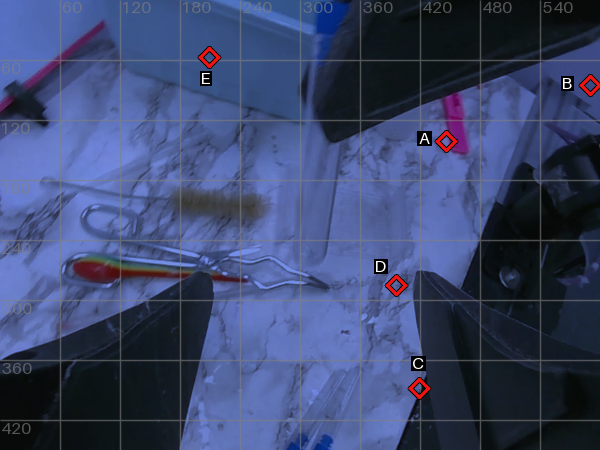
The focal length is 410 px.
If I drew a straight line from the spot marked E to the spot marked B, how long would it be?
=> 60.6cm
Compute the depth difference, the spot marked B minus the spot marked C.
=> 23.5cm
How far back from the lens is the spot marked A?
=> 53.9cm
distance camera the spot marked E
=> 40.8cm
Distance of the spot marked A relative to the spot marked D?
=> 23.2cm
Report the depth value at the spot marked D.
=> 42.9cm
